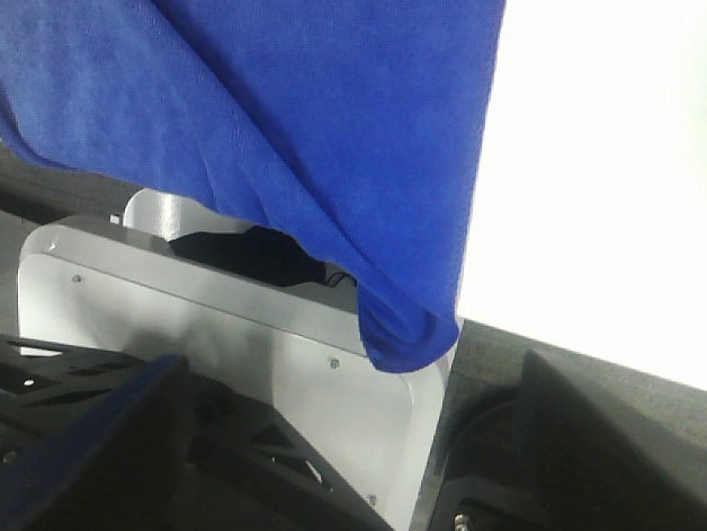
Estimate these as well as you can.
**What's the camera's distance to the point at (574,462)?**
Close to 9.7 cm.

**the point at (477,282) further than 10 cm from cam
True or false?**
true

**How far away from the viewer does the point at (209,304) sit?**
The depth is 55.7 cm.

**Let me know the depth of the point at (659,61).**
21.9 cm from the camera.

